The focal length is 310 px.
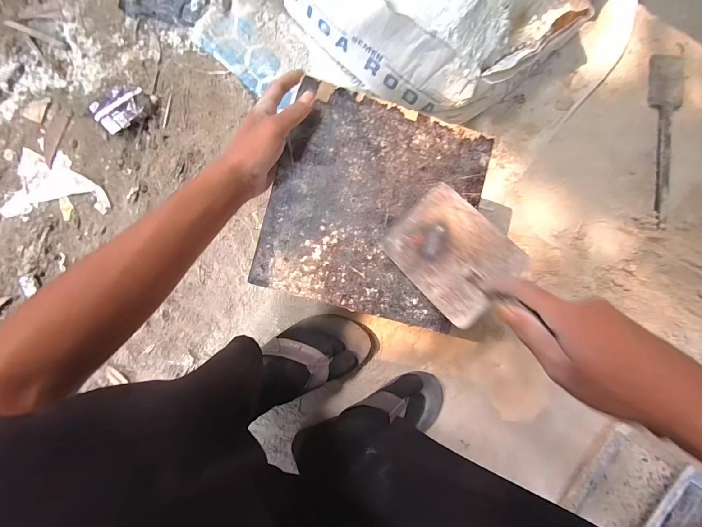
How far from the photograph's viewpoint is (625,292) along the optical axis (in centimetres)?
54.4

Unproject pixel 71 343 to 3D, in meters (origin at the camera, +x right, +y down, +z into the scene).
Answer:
(-0.206, 0.059, 0.227)

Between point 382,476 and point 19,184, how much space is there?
0.677m

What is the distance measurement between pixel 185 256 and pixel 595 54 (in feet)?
2.439

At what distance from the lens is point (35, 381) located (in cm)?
21.4

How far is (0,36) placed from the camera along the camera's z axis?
0.458 metres

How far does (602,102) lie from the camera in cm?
54.9

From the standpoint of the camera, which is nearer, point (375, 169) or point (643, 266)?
point (375, 169)

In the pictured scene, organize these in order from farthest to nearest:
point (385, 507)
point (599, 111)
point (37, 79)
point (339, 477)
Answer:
point (599, 111)
point (37, 79)
point (339, 477)
point (385, 507)

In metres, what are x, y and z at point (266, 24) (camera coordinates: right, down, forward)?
(-0.134, -0.380, 0.488)

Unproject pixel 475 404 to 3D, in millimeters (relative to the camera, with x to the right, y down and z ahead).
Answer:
(228, 258, 561)

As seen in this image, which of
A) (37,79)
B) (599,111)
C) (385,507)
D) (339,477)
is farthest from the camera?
(599,111)

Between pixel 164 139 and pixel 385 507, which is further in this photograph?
pixel 164 139

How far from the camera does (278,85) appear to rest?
35.1cm

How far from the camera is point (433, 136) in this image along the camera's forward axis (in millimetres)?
367

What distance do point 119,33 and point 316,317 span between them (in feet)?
1.770

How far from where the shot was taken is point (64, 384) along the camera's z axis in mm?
235

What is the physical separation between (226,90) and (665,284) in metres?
0.839

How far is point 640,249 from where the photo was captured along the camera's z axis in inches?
22.11

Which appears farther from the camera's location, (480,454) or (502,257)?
(480,454)

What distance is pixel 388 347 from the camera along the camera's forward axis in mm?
535

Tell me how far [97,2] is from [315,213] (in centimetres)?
50.1

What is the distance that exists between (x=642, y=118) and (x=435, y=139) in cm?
47.1
